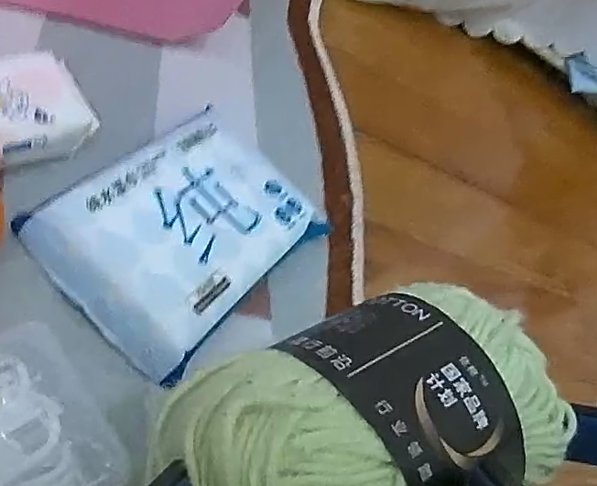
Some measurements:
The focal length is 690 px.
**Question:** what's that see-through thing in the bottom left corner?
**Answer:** it's a clear plastic container with something whitish in it.

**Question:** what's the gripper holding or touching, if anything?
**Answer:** looks like the light green yarn

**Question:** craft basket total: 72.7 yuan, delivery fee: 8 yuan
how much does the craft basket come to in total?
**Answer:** the craft basket comes to 72.7 yuan.

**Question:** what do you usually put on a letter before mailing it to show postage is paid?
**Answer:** a stamp

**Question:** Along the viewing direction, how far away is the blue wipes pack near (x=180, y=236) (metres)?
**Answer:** About 0.258 metres

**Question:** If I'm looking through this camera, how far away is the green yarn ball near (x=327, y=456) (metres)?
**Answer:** About 0.138 metres

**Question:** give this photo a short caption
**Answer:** green yarn beside a blue packet

